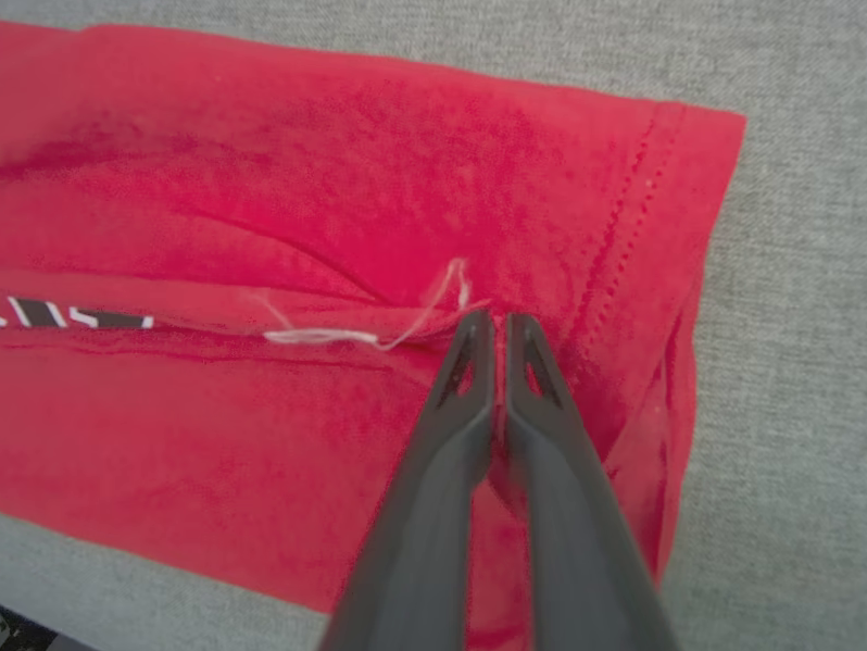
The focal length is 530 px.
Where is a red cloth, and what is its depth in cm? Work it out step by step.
Pixel: (177, 177)
Opposite edges: (184, 568), (266, 46)
Size in the image = √((266 − 184)² + (568 − 46)²) = 528 px
Real size ≈ 14.1 cm
Depth = focal length × real size / size in the image = 530 × 14.1 / 528 = 14.2 cm
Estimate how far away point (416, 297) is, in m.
0.128
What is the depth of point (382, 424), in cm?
13.0
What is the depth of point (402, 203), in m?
0.129
